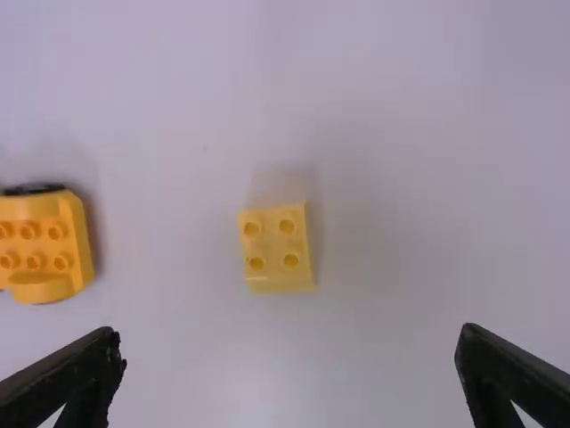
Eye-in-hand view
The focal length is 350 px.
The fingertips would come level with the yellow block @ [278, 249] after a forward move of 6.7 cm.
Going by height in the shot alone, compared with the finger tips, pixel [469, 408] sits lower.
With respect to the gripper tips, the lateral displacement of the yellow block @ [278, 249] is 0.5 cm to the left.
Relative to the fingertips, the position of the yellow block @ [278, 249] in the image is higher.
